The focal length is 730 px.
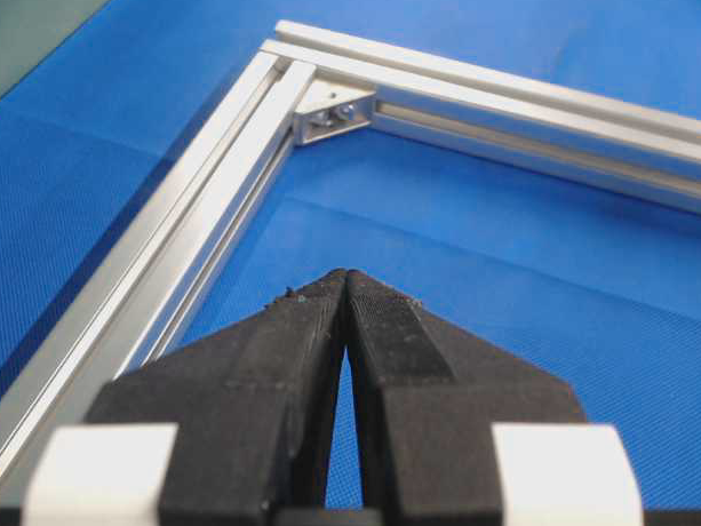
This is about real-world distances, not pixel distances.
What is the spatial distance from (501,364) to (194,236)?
196 millimetres

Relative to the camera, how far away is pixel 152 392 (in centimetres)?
7.4

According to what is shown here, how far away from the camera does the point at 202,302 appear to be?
0.277 m

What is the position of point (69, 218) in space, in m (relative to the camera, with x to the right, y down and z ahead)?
(-0.117, -0.018, 0.301)

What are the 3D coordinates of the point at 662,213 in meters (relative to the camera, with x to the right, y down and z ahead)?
(0.139, -0.022, 0.326)

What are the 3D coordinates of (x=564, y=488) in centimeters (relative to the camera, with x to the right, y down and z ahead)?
(1.8, 1.9, 6.2)

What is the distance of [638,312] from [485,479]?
0.248 meters

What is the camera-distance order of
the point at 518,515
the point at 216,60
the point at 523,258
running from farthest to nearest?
1. the point at 216,60
2. the point at 523,258
3. the point at 518,515

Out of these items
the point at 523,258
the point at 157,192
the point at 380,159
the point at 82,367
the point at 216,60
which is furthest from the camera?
the point at 216,60

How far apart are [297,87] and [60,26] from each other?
151mm

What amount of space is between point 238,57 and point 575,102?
6.78 inches

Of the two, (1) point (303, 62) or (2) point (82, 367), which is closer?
(2) point (82, 367)

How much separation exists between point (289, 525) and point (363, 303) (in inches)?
2.22

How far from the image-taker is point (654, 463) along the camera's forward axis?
247mm

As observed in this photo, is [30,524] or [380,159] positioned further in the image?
[380,159]

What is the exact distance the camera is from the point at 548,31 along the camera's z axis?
417 mm

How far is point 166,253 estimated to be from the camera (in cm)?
25.9

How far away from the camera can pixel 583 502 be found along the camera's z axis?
6.2 cm

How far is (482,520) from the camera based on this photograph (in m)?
0.061

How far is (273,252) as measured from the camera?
297mm

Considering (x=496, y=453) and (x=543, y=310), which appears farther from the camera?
(x=543, y=310)

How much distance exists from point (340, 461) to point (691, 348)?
0.471 feet

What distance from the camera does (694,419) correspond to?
26.0cm
